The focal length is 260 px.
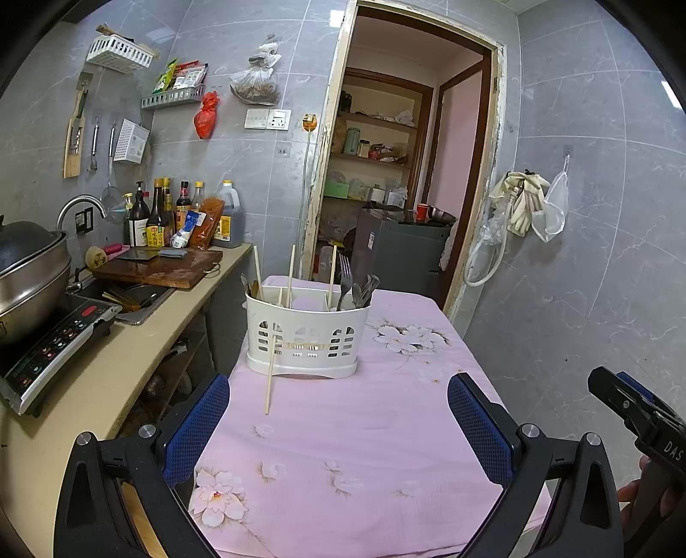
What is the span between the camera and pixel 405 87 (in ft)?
5.54

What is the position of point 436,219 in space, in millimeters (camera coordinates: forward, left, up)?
(1498, -596, 488)

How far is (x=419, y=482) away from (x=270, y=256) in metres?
0.96

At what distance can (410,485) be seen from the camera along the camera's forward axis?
0.24 metres

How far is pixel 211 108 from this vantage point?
2.330ft

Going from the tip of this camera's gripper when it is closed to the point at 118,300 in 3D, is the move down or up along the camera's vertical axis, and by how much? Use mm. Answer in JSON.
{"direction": "up", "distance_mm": 32}

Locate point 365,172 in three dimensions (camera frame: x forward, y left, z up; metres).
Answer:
(2.161, -0.234, 1.129)

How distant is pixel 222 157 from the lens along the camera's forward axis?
0.84 m

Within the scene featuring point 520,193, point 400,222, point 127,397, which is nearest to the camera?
point 127,397

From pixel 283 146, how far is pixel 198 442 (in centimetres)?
100.9

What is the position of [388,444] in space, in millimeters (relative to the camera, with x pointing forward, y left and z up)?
(307, -65, -191)

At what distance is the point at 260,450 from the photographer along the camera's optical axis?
0.879 feet

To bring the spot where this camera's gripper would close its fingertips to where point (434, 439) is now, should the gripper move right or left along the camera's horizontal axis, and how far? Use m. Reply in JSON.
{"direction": "right", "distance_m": 0.135}

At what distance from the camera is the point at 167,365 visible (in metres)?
0.79

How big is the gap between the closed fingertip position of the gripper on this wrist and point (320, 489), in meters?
0.20

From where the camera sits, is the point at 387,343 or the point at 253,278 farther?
the point at 253,278

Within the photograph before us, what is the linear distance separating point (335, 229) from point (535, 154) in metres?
1.66

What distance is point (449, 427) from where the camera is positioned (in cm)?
34.3

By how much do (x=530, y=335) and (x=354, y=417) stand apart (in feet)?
2.70

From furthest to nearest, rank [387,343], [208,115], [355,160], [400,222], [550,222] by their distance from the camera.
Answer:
[355,160]
[400,222]
[208,115]
[550,222]
[387,343]

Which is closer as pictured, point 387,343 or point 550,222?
point 387,343

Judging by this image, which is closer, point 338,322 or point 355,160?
point 338,322

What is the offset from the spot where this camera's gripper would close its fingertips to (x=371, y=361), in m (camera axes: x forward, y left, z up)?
(0.350, -0.061, -0.081)

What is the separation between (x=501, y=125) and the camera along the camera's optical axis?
820mm

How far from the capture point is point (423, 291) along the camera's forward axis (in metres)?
1.58

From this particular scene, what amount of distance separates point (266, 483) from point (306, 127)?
3.353ft

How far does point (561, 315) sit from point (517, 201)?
0.46 meters
